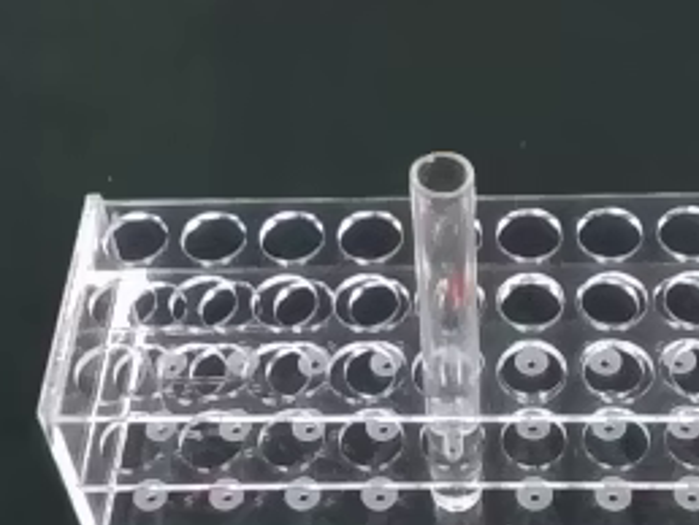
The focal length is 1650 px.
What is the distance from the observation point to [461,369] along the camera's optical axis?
46.1 centimetres

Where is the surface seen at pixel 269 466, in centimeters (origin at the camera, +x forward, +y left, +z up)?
(52.7, 2.5, -6.4)

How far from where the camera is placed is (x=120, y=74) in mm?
651

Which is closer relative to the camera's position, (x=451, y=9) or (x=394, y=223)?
(x=394, y=223)

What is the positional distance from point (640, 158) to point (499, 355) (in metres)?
0.141

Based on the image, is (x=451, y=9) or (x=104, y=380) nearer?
(x=104, y=380)

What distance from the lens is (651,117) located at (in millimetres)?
615

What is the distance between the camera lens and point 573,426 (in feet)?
1.690

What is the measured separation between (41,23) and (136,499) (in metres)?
0.234

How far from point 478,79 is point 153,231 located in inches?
6.67

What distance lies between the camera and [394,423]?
51.6 centimetres

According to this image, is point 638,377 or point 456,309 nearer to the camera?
point 456,309

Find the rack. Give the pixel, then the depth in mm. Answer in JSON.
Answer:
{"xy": [497, 369], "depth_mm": 492}

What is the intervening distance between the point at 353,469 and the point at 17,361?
12.6cm

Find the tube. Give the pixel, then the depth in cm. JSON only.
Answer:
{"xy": [442, 328], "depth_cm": 44.7}

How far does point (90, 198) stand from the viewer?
510 mm

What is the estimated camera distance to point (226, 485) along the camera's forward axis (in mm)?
522

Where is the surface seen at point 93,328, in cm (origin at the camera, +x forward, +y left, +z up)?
(49.2, 7.5, -1.9)

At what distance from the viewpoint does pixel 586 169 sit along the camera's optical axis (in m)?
0.602
